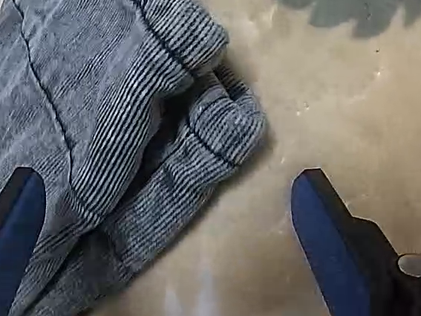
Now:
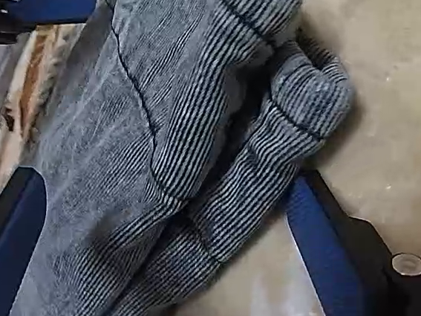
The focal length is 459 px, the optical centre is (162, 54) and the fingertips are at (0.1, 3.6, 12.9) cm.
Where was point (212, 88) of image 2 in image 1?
[139, 115]
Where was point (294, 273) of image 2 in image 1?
[205, 283]
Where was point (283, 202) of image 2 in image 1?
[196, 220]
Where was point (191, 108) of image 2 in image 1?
[117, 132]
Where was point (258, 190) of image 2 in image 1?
[173, 209]
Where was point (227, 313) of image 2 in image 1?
out of view
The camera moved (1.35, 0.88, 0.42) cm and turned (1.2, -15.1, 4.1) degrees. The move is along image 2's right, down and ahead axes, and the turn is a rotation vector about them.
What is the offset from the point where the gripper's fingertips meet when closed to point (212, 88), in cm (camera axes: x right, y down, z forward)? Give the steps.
Match in image 1: (139, 115)
Lens distortion: small
With the camera's turn undone = (139, 115) rotated by (-1.2, 15.1, -4.1) degrees = (266, 123)
Disparity in x = 266 - 212 = 54 px
Pixels from centre = 266 - 162 = 104 px
Depth = (focal length * move right - pixels from centre * move ahead) / disparity = (459 * 1.35 - 104 * 0.42) / 54 = (619.65 - 43.68) / 54 = 575.97 / 54 = 10.7 cm
Right of the camera = (x - centre x) * depth / focal length = (212 - 162) * 10.7 / 459 = 1.2 cm
Down from the camera = (y - centre y) * depth / focal length = (88 - 54) * 10.7 / 459 = 0.8 cm
Offset = (right, down, depth) - fingertips = (1.2, 0.8, 10.7) - (0.1, 3.6, 12.9) = (1.1, -2.8, -2.2) cm
Would the fingertips close on that exact spot? no
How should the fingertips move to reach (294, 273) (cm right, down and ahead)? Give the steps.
Match in image 1: (205, 283)
Lens distortion: too large to triangulate
Estimated depth: about 11.1 cm
Right of the camera: about 3.6 cm
Down from the camera: about 6.0 cm
Offset = (right, down, depth) - fingertips = (3.6, 6.0, 11.1) - (0.1, 3.6, 12.9) = (3.5, 2.4, -1.8) cm
Would the fingertips close on that exact spot? maybe
